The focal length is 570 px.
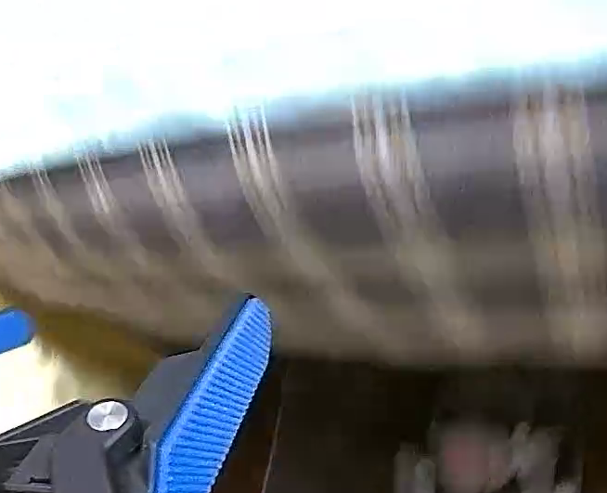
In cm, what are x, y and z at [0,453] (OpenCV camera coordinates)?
(-5.6, 3.8, 8.8)

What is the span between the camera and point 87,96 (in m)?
0.200

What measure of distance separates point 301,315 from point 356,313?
2.9cm

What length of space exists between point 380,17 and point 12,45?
0.211m

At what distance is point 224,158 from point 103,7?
89 mm

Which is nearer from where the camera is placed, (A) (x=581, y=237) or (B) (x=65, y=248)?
(A) (x=581, y=237)

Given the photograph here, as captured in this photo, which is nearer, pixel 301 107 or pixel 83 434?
pixel 83 434

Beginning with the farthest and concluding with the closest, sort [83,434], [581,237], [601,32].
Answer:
1. [581,237]
2. [601,32]
3. [83,434]

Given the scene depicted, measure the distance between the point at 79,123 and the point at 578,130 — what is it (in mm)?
177

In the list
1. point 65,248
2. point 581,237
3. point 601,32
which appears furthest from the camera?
point 65,248

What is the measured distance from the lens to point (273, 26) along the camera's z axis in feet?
0.491

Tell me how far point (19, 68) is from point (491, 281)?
0.733 ft

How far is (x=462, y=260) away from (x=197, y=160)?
3.57 inches

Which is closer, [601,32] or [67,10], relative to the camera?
[601,32]

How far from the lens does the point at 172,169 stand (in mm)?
194

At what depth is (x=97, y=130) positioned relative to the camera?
203 mm

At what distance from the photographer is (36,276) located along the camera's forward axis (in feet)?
1.145

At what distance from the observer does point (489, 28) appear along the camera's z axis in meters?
0.119

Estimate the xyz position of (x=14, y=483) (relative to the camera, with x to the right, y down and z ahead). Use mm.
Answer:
(-49, 39, 79)

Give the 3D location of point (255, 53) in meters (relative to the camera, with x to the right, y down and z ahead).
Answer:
(-0.015, -0.053, 0.154)

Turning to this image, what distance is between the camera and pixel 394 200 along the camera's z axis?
6.28 inches

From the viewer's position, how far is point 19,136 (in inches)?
9.20

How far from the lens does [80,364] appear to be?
0.411 meters
